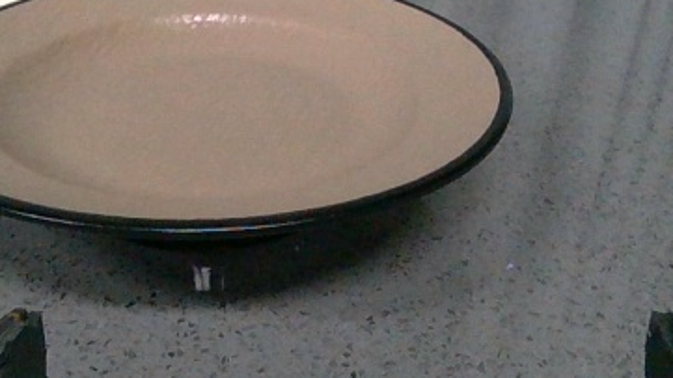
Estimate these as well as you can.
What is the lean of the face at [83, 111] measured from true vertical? Approximately 78 deg.
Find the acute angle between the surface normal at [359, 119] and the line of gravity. Approximately 28 deg.
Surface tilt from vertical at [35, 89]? Approximately 54 deg.
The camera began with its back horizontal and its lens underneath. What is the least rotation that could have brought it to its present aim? Approximately 58 deg.
